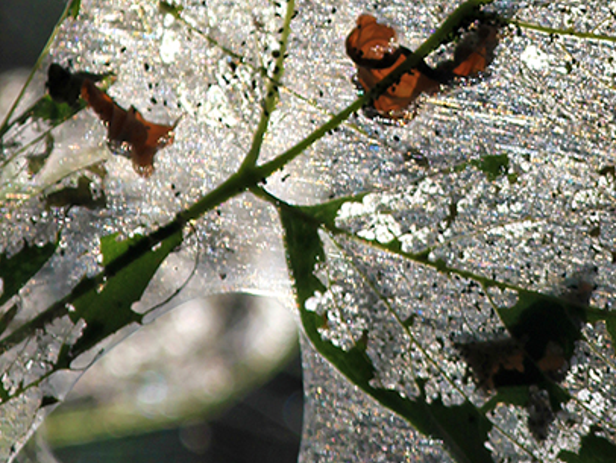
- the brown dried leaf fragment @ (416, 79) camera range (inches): 8.5
